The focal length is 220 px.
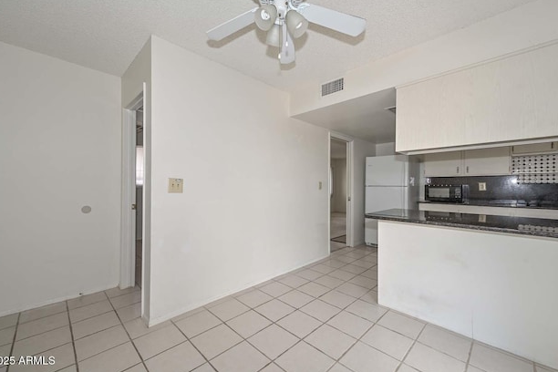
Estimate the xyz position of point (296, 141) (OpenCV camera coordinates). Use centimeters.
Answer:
(27, -66, 329)

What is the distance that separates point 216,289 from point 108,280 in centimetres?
136

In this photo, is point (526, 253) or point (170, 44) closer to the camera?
point (526, 253)

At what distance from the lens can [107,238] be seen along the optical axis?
2.63 m

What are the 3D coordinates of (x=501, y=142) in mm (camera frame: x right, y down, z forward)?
(1723, -337, 1704)

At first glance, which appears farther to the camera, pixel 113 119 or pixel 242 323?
pixel 113 119

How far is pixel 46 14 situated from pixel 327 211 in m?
3.79

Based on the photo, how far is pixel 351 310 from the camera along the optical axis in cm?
217

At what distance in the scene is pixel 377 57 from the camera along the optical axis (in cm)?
219

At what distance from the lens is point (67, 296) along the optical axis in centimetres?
237

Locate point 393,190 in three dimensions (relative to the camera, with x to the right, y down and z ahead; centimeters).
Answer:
(211, 7, 408)

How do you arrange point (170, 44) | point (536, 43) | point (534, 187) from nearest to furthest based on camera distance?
point (536, 43), point (170, 44), point (534, 187)

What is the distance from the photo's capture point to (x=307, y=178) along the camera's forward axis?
136 inches

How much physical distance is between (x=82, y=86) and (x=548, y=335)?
458 cm

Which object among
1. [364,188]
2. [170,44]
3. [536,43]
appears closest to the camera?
[536,43]

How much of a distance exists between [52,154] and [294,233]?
9.52ft

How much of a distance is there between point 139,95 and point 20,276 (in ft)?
6.74

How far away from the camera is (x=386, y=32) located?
1.82 m

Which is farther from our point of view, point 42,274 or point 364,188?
point 364,188

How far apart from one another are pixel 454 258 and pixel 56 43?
399 cm

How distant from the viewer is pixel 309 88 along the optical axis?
2844 millimetres

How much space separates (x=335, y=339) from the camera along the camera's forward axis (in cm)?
175

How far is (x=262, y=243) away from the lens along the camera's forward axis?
282 centimetres
